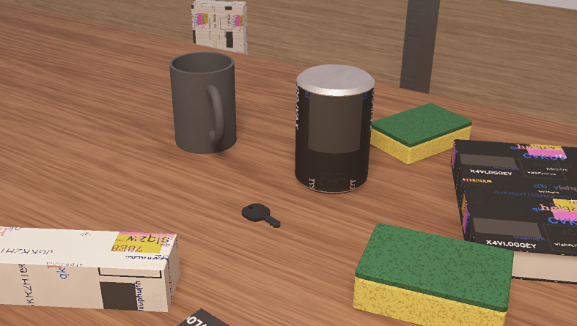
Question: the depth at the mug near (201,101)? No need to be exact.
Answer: 676 millimetres

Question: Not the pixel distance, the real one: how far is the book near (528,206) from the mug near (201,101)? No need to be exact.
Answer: 335 millimetres

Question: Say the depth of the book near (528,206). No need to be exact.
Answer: 567 millimetres

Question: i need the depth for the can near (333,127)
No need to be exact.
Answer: 595 millimetres

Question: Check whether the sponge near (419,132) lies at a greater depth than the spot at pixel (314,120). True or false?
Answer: True

